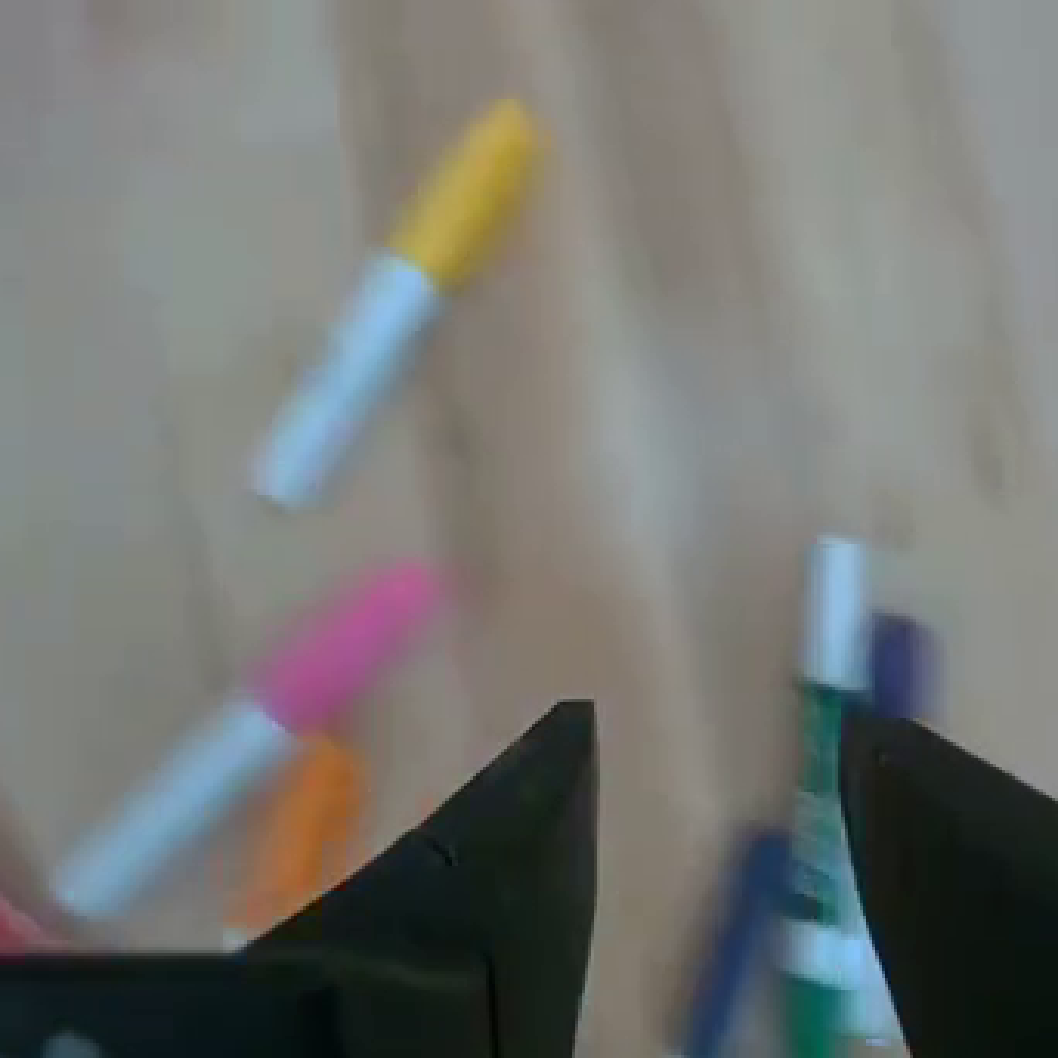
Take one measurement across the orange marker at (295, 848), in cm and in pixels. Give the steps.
Actual size ≈ 1.5 cm
Opposite edges: (261, 837), (337, 863)
Size in the image = sqrt((337 - 261)^2 + (863 - 837)^2) = 80 px
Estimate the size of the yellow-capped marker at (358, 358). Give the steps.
Actual size ≈ 8.9 cm
Opposite edges: (267, 493), (527, 112)
Size in the image = sqrt((527 - 267)^2 + (493 - 112)^2) = 461 px
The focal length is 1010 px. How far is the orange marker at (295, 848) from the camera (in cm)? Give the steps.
Distance from the camera = focal length * actual size / size in the image = 1010 * 1.5 / 80 = 18.9 cm
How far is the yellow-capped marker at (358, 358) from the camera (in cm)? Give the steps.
Distance from the camera = focal length * actual size / size in the image = 1010 * 8.9 / 461 = 19.5 cm
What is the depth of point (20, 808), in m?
0.185
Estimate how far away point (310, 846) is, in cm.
18.6
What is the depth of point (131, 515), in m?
0.189
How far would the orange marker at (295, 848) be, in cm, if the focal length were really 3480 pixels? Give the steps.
Distance from the camera = focal length * actual size / size in the image = 3480 * 1.5 / 80 = 65.2 cm
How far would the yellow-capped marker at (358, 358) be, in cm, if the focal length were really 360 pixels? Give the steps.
Distance from the camera = focal length * actual size / size in the image = 360 * 8.9 / 461 = 7.0 cm
